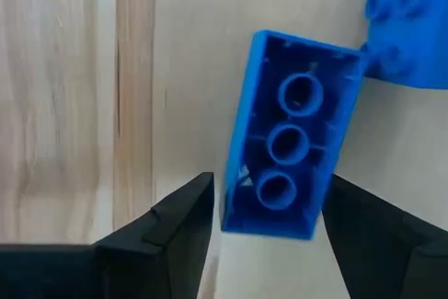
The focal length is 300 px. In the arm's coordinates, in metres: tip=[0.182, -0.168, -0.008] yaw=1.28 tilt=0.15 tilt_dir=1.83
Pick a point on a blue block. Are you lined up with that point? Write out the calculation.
Blue block: pixel (286, 138)
Going straight down, the gripper lands at: (272, 188)
Offset right in the picture ≈ 0.002 m
Offset up in the picture ≈ 0.021 m
Picture right, in the arm's axes = (cos(yaw), sin(yaw)) = (cos(1.28), sin(1.28)) = (0.287, 0.958)
Picture up, in the arm's axes = (-sin(yaw), cos(yaw)) = (-0.958, 0.287)
Move = offset right * picture right + offset up * picture up = 0.002 * (0.287, 0.958) + 0.021 * (-0.958, 0.287) = (-0.020, 0.008) m
Target = tip + move = (0.182, -0.168) + (-0.020, 0.008) = (0.162, -0.160) m
Length of the move = sqrt((-0.020)^2 + 0.008^2) = 0.022 m
Lined up (within 0.02 m)? 0.022 >= 0.02, so no
